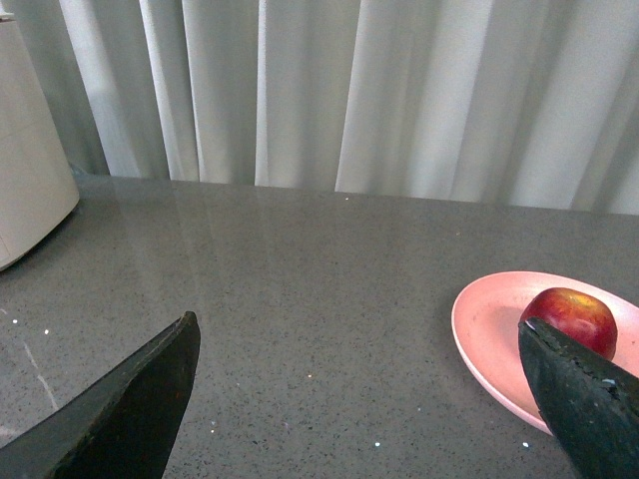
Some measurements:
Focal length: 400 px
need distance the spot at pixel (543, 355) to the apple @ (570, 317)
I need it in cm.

distance from the spot at pixel (543, 355) to the apple @ (570, 317) is roughly 32.5 centimeters

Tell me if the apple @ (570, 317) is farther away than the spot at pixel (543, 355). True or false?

true

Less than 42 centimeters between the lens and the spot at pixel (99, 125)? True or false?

false

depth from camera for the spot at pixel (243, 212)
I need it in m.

Along the camera's viewing axis, the spot at pixel (243, 212) is 0.686 meters out.

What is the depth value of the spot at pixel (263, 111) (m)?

The spot at pixel (263, 111) lies at roughly 0.659 meters from the camera.

